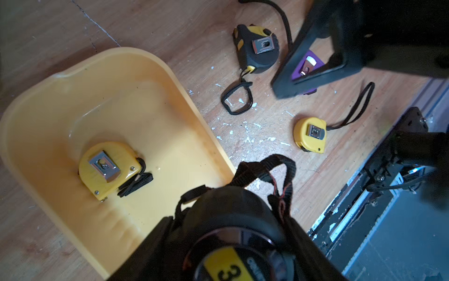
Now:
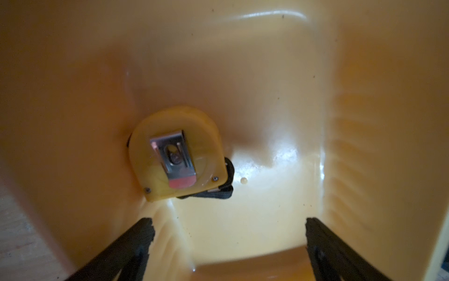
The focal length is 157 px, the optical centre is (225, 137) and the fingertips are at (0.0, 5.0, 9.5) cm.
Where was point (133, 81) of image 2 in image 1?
[71, 144]
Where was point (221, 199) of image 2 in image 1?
[148, 183]
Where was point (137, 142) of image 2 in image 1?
[82, 168]
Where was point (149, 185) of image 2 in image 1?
[96, 189]
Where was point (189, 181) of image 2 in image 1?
[117, 175]
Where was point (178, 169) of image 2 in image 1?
[109, 171]
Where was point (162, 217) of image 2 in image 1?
[115, 214]
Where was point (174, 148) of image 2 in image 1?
[102, 161]
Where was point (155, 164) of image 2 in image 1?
[96, 175]
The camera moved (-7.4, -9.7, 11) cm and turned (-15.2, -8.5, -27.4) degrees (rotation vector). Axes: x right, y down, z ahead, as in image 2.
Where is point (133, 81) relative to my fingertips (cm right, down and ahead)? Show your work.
Same point in image 1: (71, 144)
Lens distortion: small, but non-square pixels can throw off triangulation
Depth by eye ≈ 10.6 cm
Right of the camera ≈ -6.2 cm
Down from the camera ≈ -3.5 cm
From the fingertips = (right, down, depth) - fingertips = (-6.2, -3.5, 10.6) - (0.0, 5.0, 9.5) = (-6.2, -8.5, 1.1) cm
Between the fingers? no
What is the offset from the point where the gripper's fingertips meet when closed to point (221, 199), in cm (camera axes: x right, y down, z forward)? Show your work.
Same point in image 1: (148, 183)
Lens distortion: small
Without the rotation = (148, 183) rotated by (15.2, 8.5, 27.4) degrees = (173, 108)
Disparity in y = 108 - 199 = -91 px
Pixels from centre = 108 - 137 = -29 px
Depth = (focal length · move down - pixels from centre · move ahead) / disparity = (157 · (-9.7) - (-29) · 11) / (-91) = (-1522.9 - (-319)) / (-91) = -1203.9 / (-91) = 13.2 cm
Right of the camera ≈ -0.4 cm
Down from the camera ≈ 4.9 cm
From the fingertips = (right, down, depth) - fingertips = (-0.4, 4.9, 13.2) - (0.0, 5.0, 9.5) = (-0.4, -0.1, 3.7) cm
Between the fingers? no
